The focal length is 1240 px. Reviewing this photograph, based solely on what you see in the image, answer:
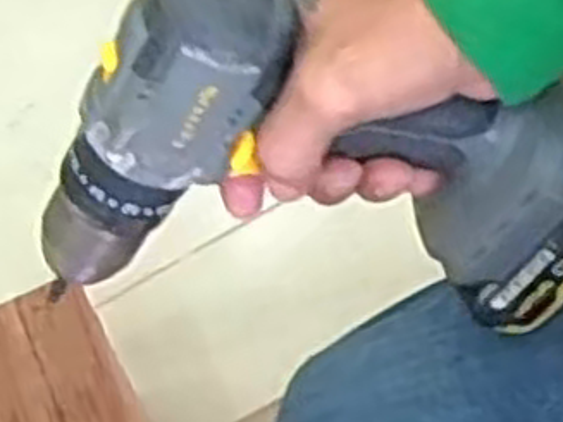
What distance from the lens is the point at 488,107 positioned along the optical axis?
48.0cm

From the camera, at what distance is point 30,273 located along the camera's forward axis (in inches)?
32.03

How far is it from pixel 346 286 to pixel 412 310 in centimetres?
15.9

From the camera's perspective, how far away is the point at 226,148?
470 millimetres

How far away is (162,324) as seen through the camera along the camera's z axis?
0.764 metres

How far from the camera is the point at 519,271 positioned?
0.518 m

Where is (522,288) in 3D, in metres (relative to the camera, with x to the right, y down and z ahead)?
(0.103, 0.033, 0.523)

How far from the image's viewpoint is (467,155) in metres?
0.493

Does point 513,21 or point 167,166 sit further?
point 167,166

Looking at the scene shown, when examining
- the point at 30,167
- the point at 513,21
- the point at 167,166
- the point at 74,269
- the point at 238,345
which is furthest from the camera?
the point at 30,167

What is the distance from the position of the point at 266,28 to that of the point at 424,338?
0.709ft

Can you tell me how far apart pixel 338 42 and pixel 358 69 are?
1.3cm

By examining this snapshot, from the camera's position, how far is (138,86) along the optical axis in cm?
44.4

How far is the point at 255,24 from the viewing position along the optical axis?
1.417ft

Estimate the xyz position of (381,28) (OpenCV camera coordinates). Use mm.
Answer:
(35, -64, 431)

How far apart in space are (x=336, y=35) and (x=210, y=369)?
0.368 meters

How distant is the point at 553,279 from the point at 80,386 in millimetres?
226

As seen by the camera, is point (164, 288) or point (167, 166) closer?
point (167, 166)

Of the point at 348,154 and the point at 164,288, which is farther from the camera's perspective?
the point at 164,288

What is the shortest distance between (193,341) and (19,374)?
19.3cm

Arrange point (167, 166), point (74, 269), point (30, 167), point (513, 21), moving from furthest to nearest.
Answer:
point (30, 167) > point (74, 269) > point (167, 166) > point (513, 21)

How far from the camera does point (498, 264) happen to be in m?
0.515

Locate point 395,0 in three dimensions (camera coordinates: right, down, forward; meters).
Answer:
(0.040, -0.075, 0.438)
